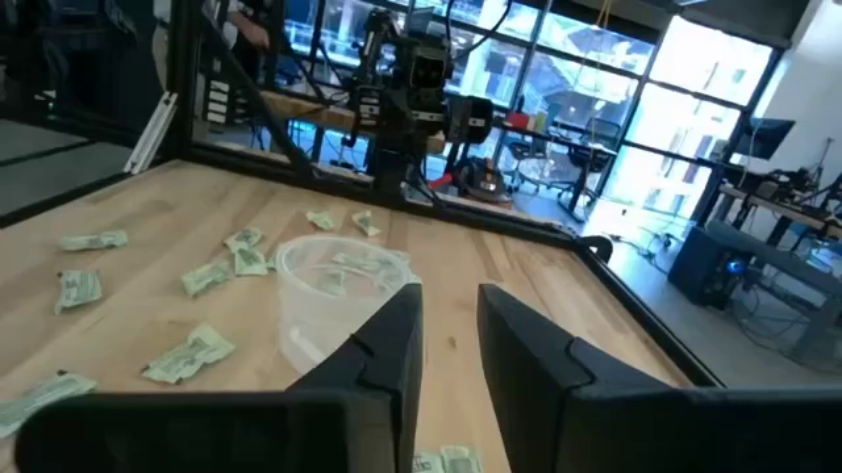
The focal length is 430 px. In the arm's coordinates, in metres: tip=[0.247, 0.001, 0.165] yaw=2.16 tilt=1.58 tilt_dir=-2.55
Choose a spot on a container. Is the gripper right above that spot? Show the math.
Container: at (344, 275)
Spot straight below the gripper: below the image
Gap right in the image ≈ -0.053 m
Gap up in the image ≈ 0.247 m
Image right, in the arm's axes = (cos(yaw), sin(yaw)) = (cos(2.16), sin(2.16)) = (-0.556, 0.831)
Image up, in the arm's axes = (-sin(yaw), cos(yaw)) = (-0.831, -0.556)
Move = gap right · image right + gap up · image up = -0.053 · (-0.556, 0.831) + 0.247 · (-0.831, -0.556) = (-0.176, -0.181) m
Goal = tip + move = (0.247, 0.001) + (-0.176, -0.181) = (0.071, -0.180) m
Distance to move = √((-0.176)² + (-0.181)²) = 0.252 m
Lined up (within 0.02 m)? 0.252 ≥ 0.02, so no
